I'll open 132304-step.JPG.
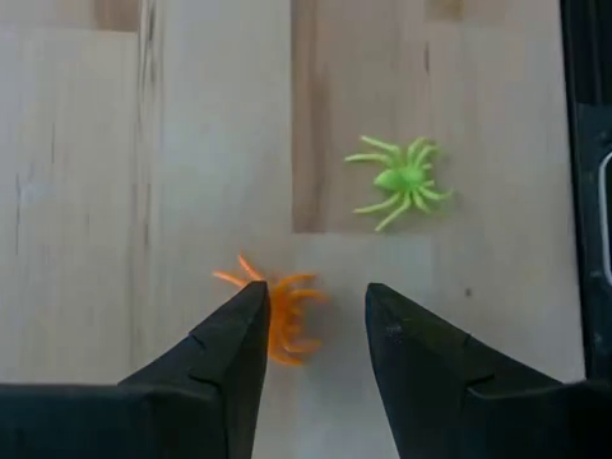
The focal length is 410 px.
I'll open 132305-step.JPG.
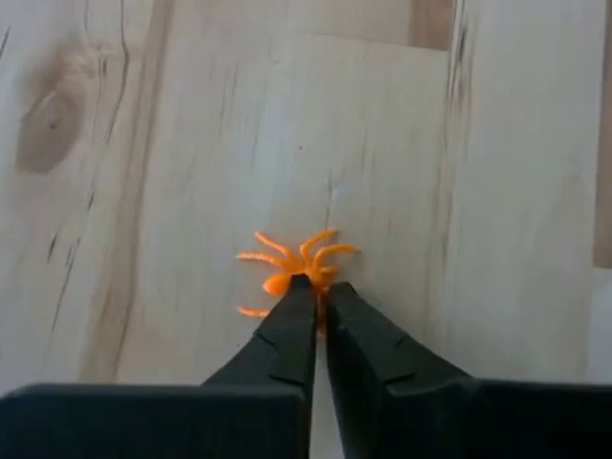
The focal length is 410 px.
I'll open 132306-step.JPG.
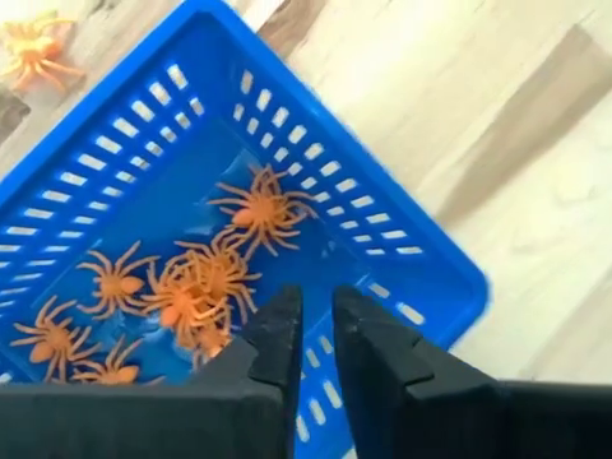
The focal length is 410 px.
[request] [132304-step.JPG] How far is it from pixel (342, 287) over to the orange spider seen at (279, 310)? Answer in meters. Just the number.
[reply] 0.020
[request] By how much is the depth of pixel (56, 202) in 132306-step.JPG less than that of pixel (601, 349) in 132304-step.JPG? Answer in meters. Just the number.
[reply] 0.021
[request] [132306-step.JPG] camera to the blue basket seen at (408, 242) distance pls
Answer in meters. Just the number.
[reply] 0.123
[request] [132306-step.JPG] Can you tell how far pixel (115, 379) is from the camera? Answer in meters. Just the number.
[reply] 0.152
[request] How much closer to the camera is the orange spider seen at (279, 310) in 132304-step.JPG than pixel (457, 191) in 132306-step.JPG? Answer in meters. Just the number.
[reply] 0.058
